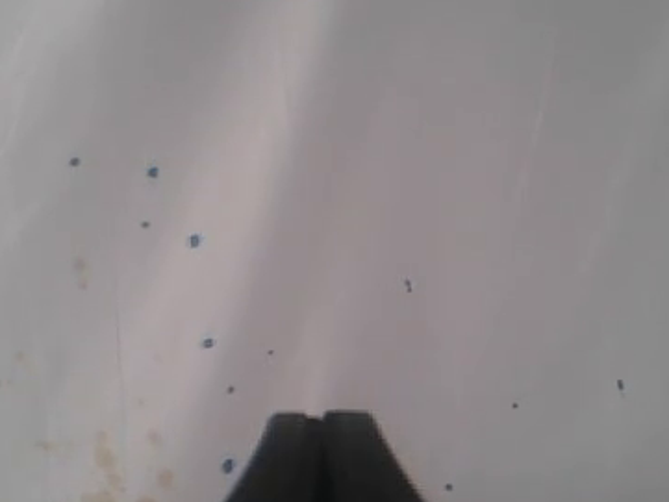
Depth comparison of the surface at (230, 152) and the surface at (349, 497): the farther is the surface at (230, 152).
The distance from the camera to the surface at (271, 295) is 70.3 cm.
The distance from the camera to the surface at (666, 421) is 80.1 cm.
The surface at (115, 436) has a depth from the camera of 69.6 cm.
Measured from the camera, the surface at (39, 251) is 64.9 cm away.
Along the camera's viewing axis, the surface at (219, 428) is 71.8 cm out.
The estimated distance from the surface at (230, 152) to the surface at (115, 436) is 23.3 cm.
